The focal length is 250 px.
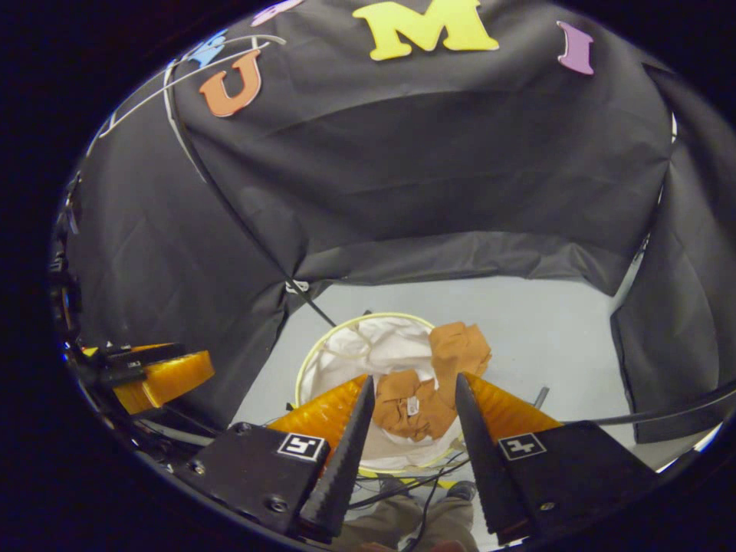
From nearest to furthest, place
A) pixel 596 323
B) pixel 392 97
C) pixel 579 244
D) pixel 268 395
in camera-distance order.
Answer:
pixel 392 97
pixel 596 323
pixel 579 244
pixel 268 395

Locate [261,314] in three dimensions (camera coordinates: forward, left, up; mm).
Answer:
(1174, 561, -218)

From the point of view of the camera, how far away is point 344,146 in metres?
0.67

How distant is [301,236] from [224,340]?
79.4 cm

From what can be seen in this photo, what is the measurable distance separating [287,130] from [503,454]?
89.3 centimetres

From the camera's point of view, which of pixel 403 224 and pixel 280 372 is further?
pixel 280 372

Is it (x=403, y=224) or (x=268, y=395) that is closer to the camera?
(x=403, y=224)

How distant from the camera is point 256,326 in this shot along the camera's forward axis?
4.005 ft

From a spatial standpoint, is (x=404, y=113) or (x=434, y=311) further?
(x=434, y=311)

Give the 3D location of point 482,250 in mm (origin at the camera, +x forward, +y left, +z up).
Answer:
(963, -486, 129)

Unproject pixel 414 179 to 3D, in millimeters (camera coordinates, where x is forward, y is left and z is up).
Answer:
(753, -143, 366)

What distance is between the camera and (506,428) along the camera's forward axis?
0.237ft

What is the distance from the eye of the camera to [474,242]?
37.86 inches

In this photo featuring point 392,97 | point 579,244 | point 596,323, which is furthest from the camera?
point 579,244

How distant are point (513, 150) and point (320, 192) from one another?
0.68 m

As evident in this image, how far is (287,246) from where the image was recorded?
41.84 inches

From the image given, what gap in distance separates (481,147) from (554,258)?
614mm

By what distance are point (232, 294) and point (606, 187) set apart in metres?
1.61

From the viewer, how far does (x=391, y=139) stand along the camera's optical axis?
0.64 m

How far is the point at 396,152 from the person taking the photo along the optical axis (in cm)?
67.2

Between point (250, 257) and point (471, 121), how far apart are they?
3.117ft

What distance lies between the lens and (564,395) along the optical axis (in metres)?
0.52

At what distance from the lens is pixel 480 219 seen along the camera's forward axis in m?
0.84
